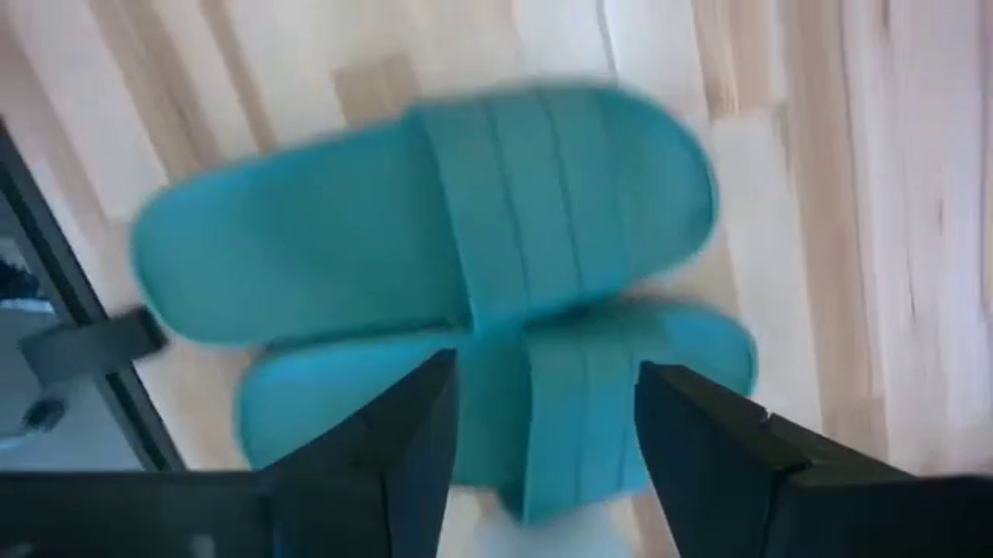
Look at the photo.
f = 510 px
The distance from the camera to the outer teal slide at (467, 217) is 7.6 in.
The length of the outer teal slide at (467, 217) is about 10.3 in.
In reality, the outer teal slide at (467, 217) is 3.9 in wide.
